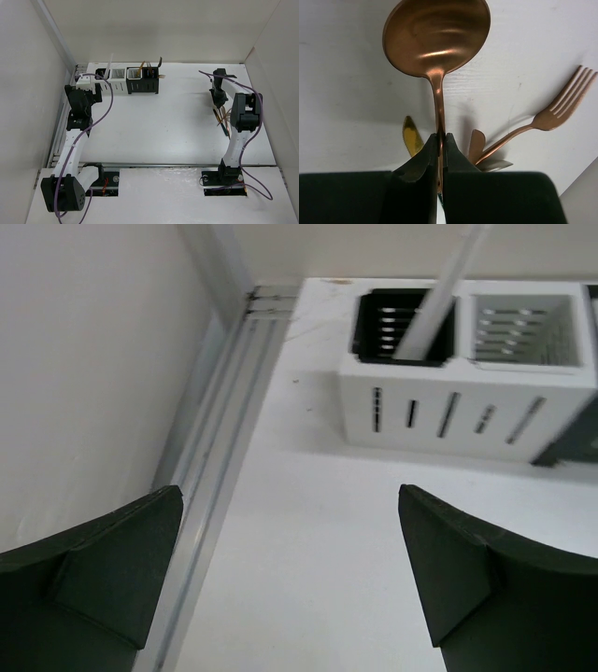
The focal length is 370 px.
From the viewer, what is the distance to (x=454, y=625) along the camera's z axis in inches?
3.81

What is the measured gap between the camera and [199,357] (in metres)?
0.607

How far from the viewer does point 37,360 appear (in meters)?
0.325

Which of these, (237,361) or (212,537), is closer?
(212,537)

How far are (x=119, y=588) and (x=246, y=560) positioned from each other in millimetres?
284

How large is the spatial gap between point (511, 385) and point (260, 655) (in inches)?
12.24

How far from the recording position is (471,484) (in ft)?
1.206

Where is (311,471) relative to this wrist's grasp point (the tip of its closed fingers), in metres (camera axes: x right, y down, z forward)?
(0.017, 0.004, 0.255)

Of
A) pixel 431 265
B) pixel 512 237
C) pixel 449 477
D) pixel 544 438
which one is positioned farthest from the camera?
pixel 431 265

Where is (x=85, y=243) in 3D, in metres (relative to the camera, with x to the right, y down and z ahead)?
(-0.221, -0.215, 0.369)

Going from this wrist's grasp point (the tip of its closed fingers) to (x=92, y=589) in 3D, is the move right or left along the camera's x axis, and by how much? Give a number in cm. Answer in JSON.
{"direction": "left", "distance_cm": 4.5}

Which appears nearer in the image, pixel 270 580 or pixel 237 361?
pixel 270 580

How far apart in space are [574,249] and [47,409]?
605 mm

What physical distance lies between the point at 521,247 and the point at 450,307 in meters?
0.232

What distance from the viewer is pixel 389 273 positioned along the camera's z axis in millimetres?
515

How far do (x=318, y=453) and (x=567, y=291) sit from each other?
0.266 meters

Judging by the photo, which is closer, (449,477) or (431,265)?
(449,477)

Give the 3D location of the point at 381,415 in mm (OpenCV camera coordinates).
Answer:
(74, -35, 341)

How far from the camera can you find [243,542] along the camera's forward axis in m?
0.383

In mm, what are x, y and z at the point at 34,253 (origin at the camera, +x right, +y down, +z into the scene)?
(-233, -174, 316)

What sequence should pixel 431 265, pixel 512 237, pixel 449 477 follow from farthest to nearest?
pixel 431 265
pixel 512 237
pixel 449 477

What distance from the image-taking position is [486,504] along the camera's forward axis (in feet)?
1.168

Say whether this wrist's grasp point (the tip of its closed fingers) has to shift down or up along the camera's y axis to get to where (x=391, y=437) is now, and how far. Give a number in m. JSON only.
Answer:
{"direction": "up", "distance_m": 0.033}

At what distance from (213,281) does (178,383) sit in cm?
18.9

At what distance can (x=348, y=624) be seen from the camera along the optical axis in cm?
33.0

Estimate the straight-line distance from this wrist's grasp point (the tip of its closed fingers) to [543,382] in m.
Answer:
0.225

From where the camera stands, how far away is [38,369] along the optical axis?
32.7 centimetres
